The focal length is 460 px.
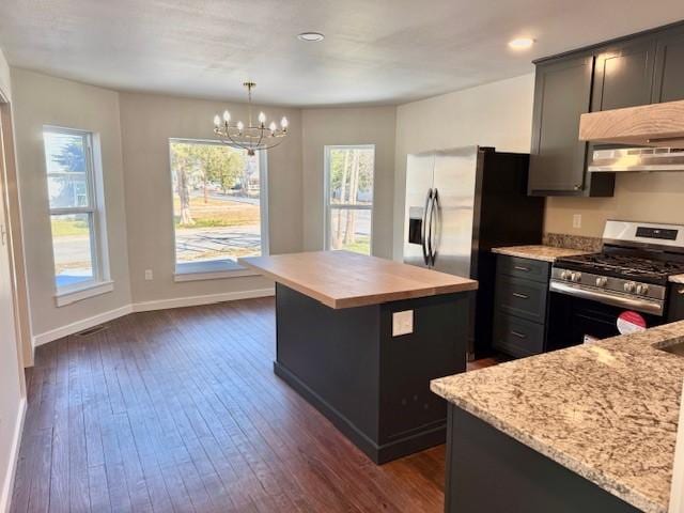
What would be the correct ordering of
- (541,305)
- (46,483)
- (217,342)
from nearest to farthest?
(46,483) → (541,305) → (217,342)

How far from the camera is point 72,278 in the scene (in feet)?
15.6

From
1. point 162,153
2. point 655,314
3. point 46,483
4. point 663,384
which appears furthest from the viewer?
point 162,153

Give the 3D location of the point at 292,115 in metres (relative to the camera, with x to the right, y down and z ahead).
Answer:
(-0.64, -1.82, 6.01)

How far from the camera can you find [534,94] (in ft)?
12.6

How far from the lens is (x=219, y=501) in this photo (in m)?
2.17

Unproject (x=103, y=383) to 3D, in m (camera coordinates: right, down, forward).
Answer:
(-1.78, 0.94, 3.46)

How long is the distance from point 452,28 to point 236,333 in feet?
10.9

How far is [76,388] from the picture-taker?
11.1 feet

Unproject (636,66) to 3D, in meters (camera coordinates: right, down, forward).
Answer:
(1.96, -1.26, 3.10)

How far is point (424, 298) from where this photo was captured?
2.52 meters

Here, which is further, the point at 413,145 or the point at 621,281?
the point at 413,145

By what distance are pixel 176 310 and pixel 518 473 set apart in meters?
5.03

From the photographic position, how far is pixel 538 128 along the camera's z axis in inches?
151

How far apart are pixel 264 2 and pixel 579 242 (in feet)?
9.88

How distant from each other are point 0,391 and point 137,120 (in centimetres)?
368

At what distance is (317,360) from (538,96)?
2.76m

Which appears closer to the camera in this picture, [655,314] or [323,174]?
[655,314]

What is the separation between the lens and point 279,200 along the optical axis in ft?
20.1

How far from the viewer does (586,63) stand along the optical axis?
3.40 m

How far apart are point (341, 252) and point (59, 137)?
10.1 feet

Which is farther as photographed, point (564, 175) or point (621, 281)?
point (564, 175)

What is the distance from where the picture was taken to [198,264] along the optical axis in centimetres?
586
